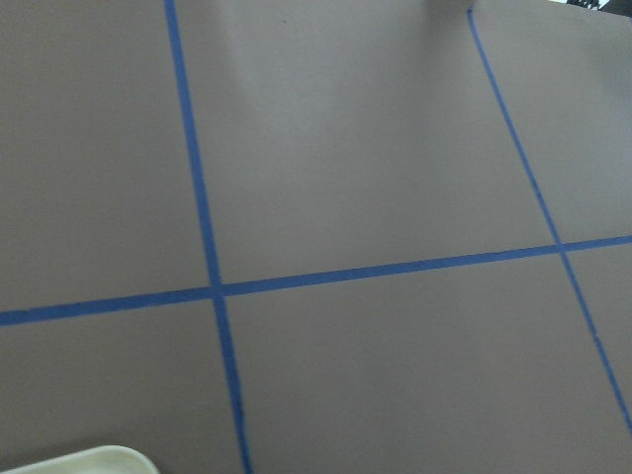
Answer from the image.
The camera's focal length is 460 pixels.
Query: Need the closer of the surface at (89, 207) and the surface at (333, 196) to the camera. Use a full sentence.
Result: The surface at (89, 207) and the surface at (333, 196) differ in depth, and the closer of them is the surface at (89, 207).
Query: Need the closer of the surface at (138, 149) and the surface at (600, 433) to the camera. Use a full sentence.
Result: The surface at (138, 149) and the surface at (600, 433) differ in depth, and the closer of them is the surface at (138, 149).
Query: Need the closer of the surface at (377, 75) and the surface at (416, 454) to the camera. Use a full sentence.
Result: The surface at (377, 75) and the surface at (416, 454) differ in depth, and the closer of them is the surface at (416, 454).
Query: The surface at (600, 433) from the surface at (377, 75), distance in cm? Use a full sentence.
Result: The segment joining the surface at (600, 433) and the surface at (377, 75) has a length of 44.3 cm.
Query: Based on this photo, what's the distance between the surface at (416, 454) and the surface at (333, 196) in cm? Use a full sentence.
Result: The surface at (416, 454) and the surface at (333, 196) sit about 23.9 cm from each other.
